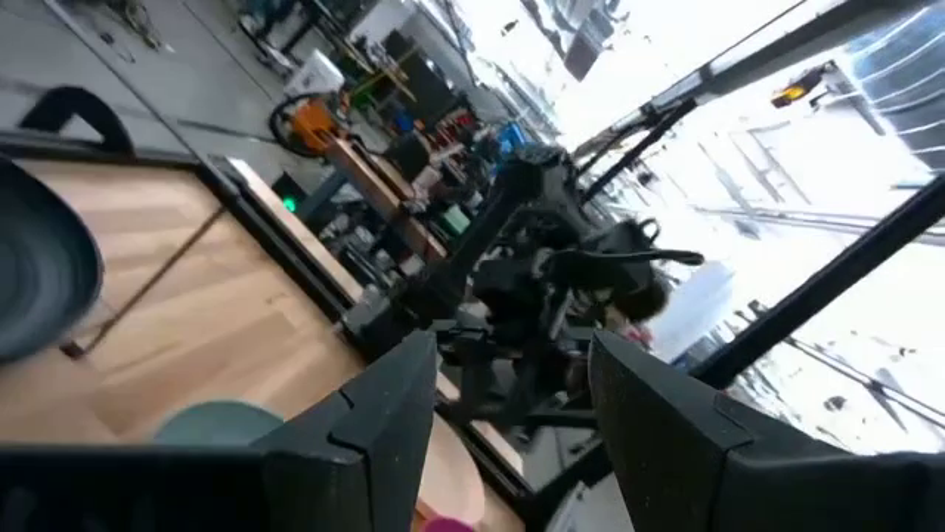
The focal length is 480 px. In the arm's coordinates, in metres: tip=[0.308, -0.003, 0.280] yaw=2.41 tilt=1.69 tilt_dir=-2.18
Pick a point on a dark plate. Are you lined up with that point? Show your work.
Dark plate: at (50, 259)
Where the gripper would land, going straight down: below the image
Offset right in the image ≈ -0.212 m
Offset up in the image ≈ 0.247 m
Image right, in the arm's axes = (cos(yaw), sin(yaw)) = (cos(2.41), sin(2.41)) = (-0.744, 0.668)
Image up, in the arm's axes = (-sin(yaw), cos(yaw)) = (-0.668, -0.744)
Move = offset right × image right + offset up × image up = -0.212 × (-0.744, 0.668) + 0.247 × (-0.668, -0.744) = (-0.007, -0.325) m
Goal = tip + move = (0.308, -0.003) + (-0.007, -0.325) = (0.301, -0.328) m
Distance to move = √((-0.007)² + (-0.325)²) = 0.325 m
Lined up (within 0.02 m)? 0.325 ≥ 0.02, so no
